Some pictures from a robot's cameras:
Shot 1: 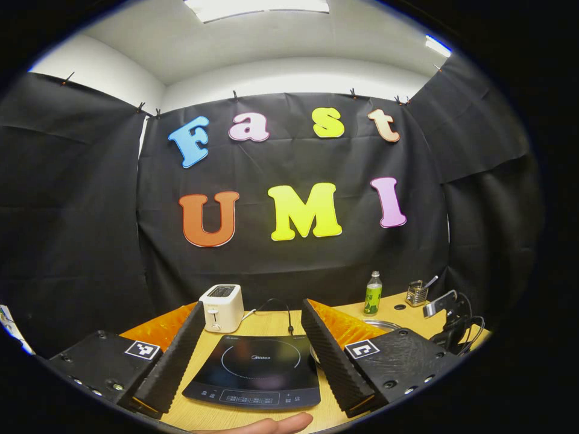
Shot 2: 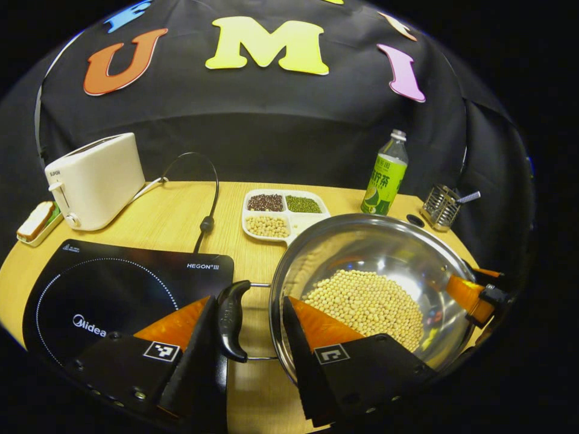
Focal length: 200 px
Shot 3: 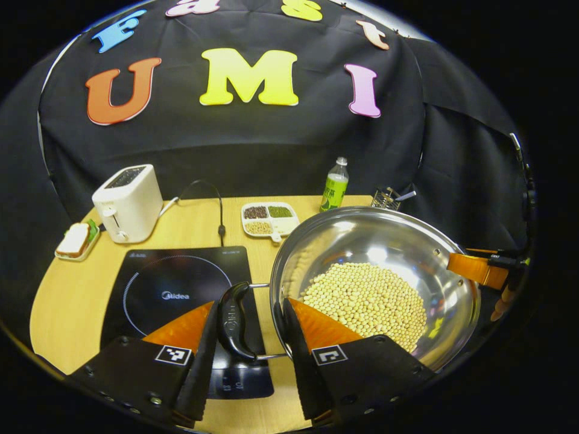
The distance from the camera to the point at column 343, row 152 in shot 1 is 97.3 cm.
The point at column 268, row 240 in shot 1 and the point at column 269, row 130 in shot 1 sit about 66.2 cm from each other.
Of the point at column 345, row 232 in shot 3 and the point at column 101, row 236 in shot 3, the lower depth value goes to the point at column 345, row 232 in shot 3.
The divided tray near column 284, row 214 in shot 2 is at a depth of 30.2 cm.
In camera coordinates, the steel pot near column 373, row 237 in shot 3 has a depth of 24.0 cm.
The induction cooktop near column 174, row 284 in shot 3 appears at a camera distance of 27.1 cm.
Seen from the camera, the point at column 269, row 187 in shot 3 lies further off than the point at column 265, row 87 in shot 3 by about 21.4 cm.
